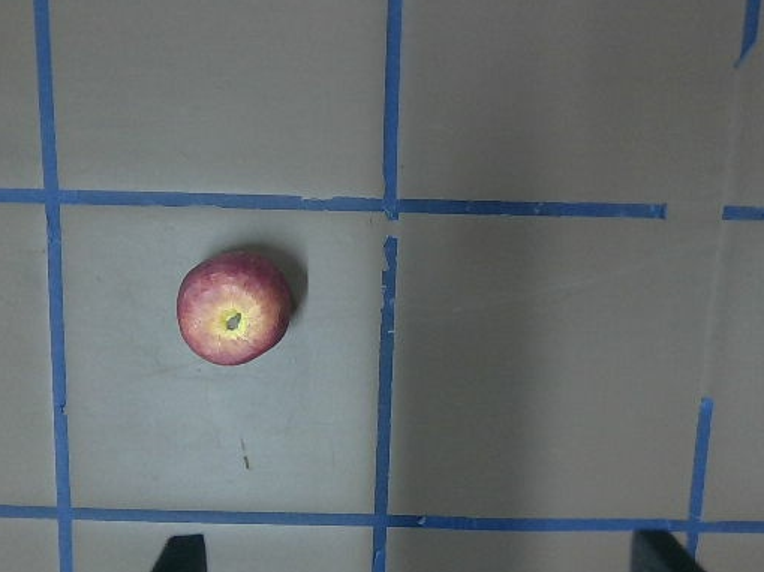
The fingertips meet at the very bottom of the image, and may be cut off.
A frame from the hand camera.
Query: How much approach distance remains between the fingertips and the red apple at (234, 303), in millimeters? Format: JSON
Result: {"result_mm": 282}
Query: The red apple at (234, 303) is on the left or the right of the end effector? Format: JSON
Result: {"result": "left"}
